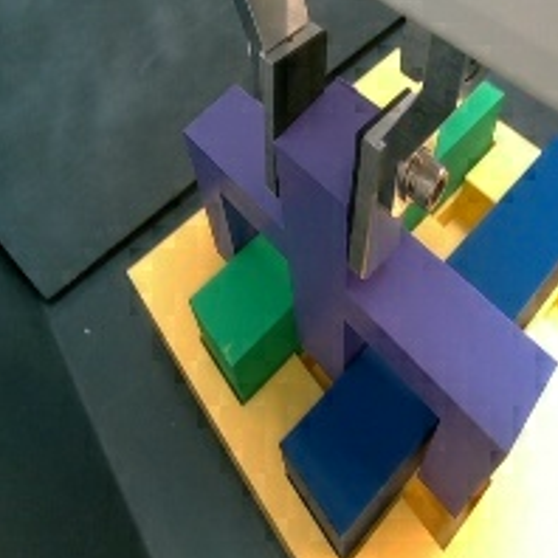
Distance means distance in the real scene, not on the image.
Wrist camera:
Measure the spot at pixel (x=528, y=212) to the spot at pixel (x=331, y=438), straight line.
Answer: Around 13.2 centimeters, point to point.
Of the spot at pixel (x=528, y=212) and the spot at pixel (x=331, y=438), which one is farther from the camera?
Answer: I'd go with the spot at pixel (x=528, y=212).
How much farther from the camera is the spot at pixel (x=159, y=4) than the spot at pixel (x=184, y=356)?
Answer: Roughly 11.2 centimeters farther from the camera.
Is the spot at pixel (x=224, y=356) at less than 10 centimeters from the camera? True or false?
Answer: false
